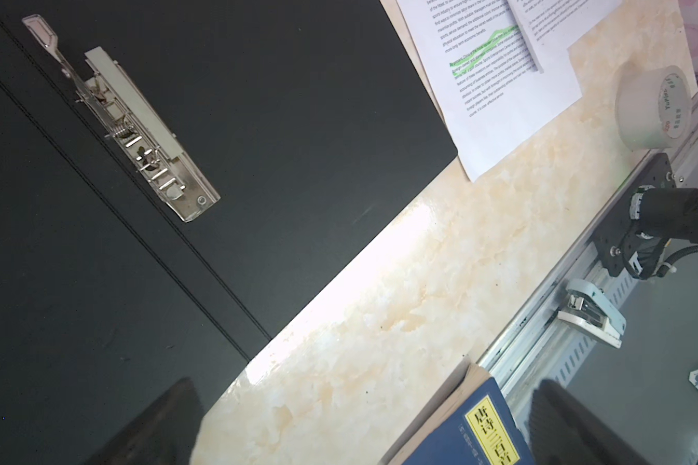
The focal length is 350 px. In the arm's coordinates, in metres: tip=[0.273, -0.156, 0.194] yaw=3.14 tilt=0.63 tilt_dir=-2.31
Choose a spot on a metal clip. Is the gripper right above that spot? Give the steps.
Metal clip: at (111, 95)
Going straight down, the gripper lands at: (249, 270)
Error right in the image ≈ -0.083 m
Error up in the image ≈ 0.113 m
Image right, in the arm's axes = (cos(yaw), sin(yaw)) = (cos(3.14), sin(3.14)) = (-1.000, 0.002)
Image up, in the arm's axes = (-sin(yaw), cos(yaw)) = (-0.002, -1.000)
Move = error right * image right + error up * image up = -0.083 * (-1.000, 0.002) + 0.113 * (-0.002, -1.000) = (0.083, -0.113) m
Target = tip + move = (0.273, -0.156) + (0.083, -0.113) = (0.356, -0.269) m
Distance to move = sqrt(0.083^2 + (-0.113)^2) = 0.140 m
Lined up (within 0.02 m)? 0.140 >= 0.02, so no
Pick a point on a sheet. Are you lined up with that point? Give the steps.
Sheet: at (498, 95)
Going straight down, the gripper lands at: (249, 270)
Error right in the image ≈ 0.259 m
Error up in the image ≈ 0.151 m
Image right, in the arm's axes = (cos(yaw), sin(yaw)) = (cos(3.14), sin(3.14)) = (-1.000, 0.002)
Image up, in the arm's axes = (-sin(yaw), cos(yaw)) = (-0.002, -1.000)
Move = error right * image right + error up * image up = 0.259 * (-1.000, 0.002) + 0.151 * (-0.002, -1.000) = (-0.259, -0.150) m
Target = tip + move = (0.273, -0.156) + (-0.259, -0.150) = (0.014, -0.306) m
Distance to move = sqrt((-0.259)^2 + (-0.150)^2) = 0.299 m
Lined up (within 0.02 m)? 0.299 >= 0.02, so no
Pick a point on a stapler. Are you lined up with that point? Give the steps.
Stapler: at (592, 313)
Going straight down, the gripper lands at: (249, 270)
Error right in the image ≈ 0.387 m
Error up in the image ≈ -0.081 m
Image right, in the arm's axes = (cos(yaw), sin(yaw)) = (cos(3.14), sin(3.14)) = (-1.000, 0.002)
Image up, in the arm's axes = (-sin(yaw), cos(yaw)) = (-0.002, -1.000)
Move = error right * image right + error up * image up = 0.387 * (-1.000, 0.002) + (-0.081) * (-0.002, -1.000) = (-0.387, 0.082) m
Target = tip + move = (0.273, -0.156) + (-0.387, 0.082) = (-0.114, -0.074) m
Distance to move = sqrt((-0.387)^2 + 0.082^2) = 0.396 m
Lined up (within 0.02 m)? 0.396 >= 0.02, so no
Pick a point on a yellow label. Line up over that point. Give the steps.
Yellow label: at (481, 417)
Going straight down, the gripper lands at: (249, 270)
Error right in the image ≈ 0.215 m
Error up in the image ≈ -0.154 m
Image right, in the arm's axes = (cos(yaw), sin(yaw)) = (cos(3.14), sin(3.14)) = (-1.000, 0.002)
Image up, in the arm's axes = (-sin(yaw), cos(yaw)) = (-0.002, -1.000)
Move = error right * image right + error up * image up = 0.215 * (-1.000, 0.002) + (-0.154) * (-0.002, -1.000) = (-0.215, 0.154) m
Target = tip + move = (0.273, -0.156) + (-0.215, 0.154) = (0.058, -0.002) m
Distance to move = sqrt((-0.215)^2 + 0.154^2) = 0.264 m
Already lined up (within 0.02 m)? 0.264 >= 0.02, so no
